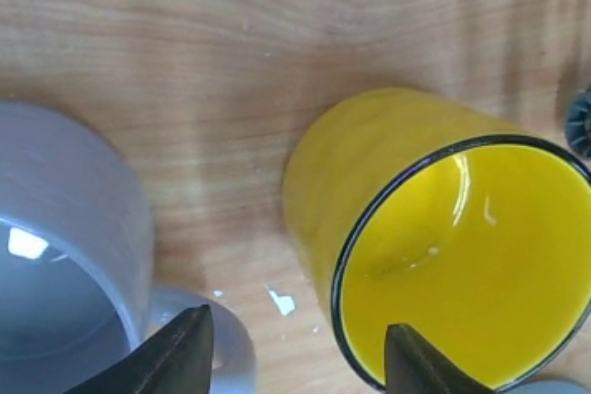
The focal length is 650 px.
side offset from the gripper to the handle near (232, 386) - 20 mm left
the yellow cup offset left or right of the fingertips - 57 mm right
the handle near (232, 386) along-axis offset from the jaw tips - 14 mm
